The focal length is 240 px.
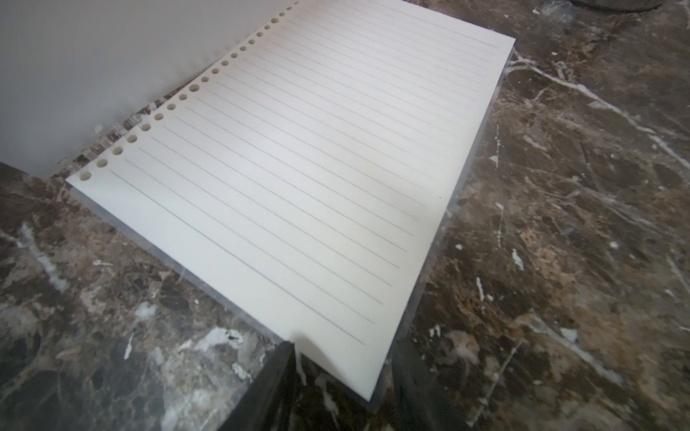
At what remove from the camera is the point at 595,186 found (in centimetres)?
14.4

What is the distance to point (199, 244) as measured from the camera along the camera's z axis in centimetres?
11.7

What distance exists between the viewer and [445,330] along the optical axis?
10.9cm

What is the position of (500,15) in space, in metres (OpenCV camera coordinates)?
(0.142, -0.167, 0.216)

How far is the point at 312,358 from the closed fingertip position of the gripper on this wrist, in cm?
1.6

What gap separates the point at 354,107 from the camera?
0.16 meters

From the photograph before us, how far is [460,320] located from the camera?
0.365 ft

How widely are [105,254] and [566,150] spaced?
0.27 m

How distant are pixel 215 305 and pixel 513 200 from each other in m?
0.17

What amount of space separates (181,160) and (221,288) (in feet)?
0.25

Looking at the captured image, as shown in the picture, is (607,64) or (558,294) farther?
(607,64)

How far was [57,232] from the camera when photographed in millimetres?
122

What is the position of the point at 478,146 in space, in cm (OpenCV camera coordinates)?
(8.6, -4.0, 15.3)

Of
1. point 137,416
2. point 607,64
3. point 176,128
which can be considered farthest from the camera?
point 607,64

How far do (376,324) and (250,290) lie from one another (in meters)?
0.06

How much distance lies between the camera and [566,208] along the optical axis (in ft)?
0.45

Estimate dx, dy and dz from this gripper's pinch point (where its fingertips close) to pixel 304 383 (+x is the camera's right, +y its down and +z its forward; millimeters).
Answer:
(-17, 14, 4)

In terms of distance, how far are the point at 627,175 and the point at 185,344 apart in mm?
259

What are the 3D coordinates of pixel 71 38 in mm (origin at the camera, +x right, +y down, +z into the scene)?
(-123, -74, 109)

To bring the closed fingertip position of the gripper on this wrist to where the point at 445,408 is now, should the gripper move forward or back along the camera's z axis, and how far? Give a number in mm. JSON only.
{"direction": "back", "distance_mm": 34}

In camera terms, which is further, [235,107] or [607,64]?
[607,64]

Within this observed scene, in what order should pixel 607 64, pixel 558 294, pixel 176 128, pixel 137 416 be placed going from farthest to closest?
pixel 607 64 → pixel 176 128 → pixel 558 294 → pixel 137 416

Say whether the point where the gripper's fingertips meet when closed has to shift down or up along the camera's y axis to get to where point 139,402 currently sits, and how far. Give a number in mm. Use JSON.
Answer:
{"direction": "down", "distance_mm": 19}

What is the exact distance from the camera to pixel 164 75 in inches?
5.85

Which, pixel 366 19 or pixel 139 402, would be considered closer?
pixel 139 402

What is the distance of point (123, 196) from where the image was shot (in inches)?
5.01

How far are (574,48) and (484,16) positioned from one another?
7.7 centimetres
